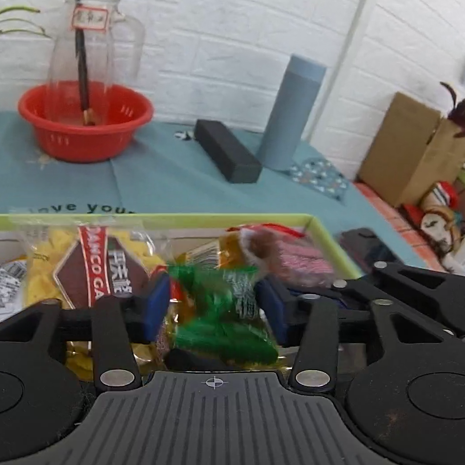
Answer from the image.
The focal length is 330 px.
> Suppose the lens faces south horizontally: is the red basket at column 67, row 142 more to the west or east of the image centre?
East
> After a horizontal flip of this frame, like a selfie preview, where would the box at column 415, row 150 appear: right or left?
Left
